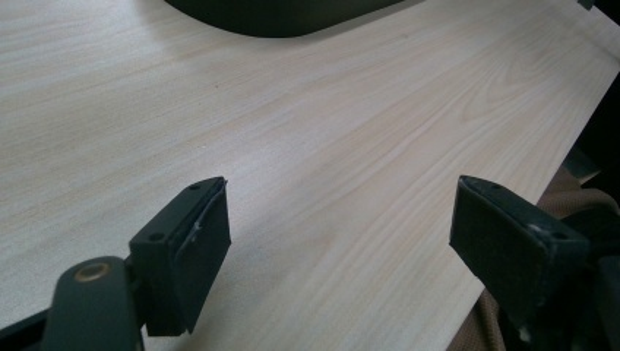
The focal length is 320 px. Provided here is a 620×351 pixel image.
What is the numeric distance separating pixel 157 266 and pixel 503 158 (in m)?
0.23

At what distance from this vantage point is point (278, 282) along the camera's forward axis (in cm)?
13.1

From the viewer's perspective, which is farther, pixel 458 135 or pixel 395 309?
pixel 458 135

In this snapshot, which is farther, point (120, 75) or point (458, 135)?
point (458, 135)

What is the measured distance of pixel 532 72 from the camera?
291 millimetres

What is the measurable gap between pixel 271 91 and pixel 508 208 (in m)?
0.13

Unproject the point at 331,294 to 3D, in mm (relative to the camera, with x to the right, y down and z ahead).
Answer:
(9, 51, 136)

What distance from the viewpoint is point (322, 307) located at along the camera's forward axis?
13.2 centimetres

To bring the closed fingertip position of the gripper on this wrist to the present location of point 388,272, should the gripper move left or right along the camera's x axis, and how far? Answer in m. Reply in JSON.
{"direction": "right", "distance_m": 0.027}

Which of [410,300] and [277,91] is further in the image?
[277,91]

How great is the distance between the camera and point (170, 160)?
0.14 metres

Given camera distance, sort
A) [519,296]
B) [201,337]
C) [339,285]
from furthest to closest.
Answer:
[339,285], [201,337], [519,296]

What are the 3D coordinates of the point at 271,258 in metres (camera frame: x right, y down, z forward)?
(-0.017, 0.035, 0.135)

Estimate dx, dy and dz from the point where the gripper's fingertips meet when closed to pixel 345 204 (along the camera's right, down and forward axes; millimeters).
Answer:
(8, 7, 46)

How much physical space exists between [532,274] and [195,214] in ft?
0.25

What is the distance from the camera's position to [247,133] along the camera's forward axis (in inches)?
6.27

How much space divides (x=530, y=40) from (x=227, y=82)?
0.32 metres

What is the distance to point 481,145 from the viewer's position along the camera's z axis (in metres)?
0.22

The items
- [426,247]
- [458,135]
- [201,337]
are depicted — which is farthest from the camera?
[458,135]

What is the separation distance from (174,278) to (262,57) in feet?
0.50

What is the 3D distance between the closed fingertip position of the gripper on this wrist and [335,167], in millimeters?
55

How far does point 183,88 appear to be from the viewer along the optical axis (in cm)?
15.9

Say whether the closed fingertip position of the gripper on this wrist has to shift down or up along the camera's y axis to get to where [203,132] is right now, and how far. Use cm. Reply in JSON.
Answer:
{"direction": "up", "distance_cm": 2.8}

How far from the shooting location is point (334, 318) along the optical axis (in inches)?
5.18

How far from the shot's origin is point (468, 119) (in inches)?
8.88

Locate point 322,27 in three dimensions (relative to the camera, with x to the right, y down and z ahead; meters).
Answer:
(0.008, -0.101, 0.214)

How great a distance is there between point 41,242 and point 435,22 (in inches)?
11.93
